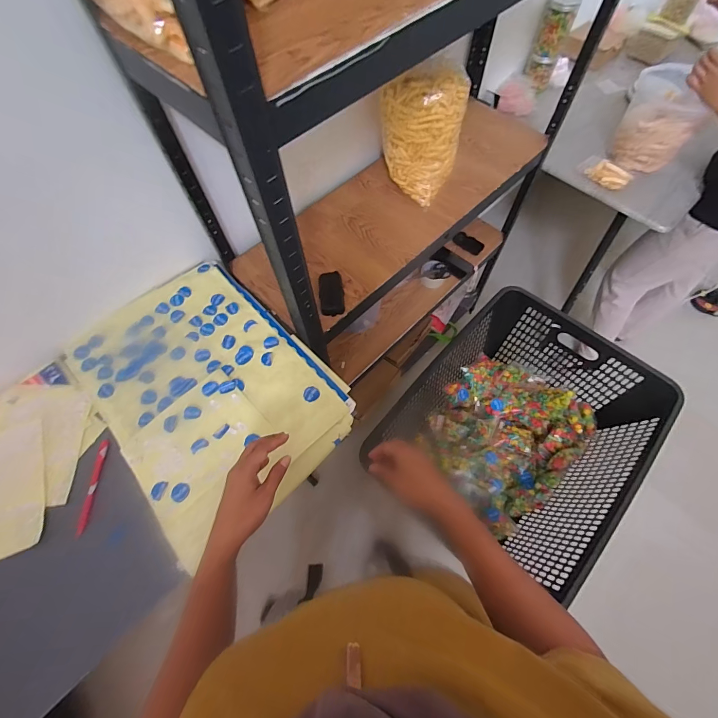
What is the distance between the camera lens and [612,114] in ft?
4.10

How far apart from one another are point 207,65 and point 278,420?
1.578ft

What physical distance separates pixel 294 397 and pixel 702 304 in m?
1.97

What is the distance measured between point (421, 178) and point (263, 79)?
58.7 centimetres

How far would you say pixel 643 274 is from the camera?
119.6 centimetres

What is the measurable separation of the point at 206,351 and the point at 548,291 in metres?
1.68

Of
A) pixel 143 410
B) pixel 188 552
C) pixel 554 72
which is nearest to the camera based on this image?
pixel 188 552

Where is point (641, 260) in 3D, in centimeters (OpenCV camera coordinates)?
(92.0, -32.1, 116.8)

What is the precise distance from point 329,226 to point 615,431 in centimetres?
81.9

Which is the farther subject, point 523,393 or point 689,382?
point 689,382

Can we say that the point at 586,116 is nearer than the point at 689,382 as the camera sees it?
Yes

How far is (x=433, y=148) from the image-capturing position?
79.6 cm

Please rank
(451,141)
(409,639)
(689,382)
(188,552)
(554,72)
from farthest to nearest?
(689,382) > (554,72) > (451,141) > (188,552) > (409,639)

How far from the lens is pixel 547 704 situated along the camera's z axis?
0.22m

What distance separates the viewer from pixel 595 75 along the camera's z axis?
1237mm

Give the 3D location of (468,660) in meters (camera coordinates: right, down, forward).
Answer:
(0.079, 0.216, 0.257)

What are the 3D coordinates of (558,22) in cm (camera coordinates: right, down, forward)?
(58.1, -98.1, 104.4)

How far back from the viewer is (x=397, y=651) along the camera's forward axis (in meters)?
0.27

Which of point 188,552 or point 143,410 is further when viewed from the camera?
point 143,410

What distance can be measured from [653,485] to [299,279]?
8.037 ft

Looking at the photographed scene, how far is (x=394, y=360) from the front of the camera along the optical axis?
1.40m

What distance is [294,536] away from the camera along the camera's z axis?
1.36 meters

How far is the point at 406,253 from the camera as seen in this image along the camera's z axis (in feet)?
2.73
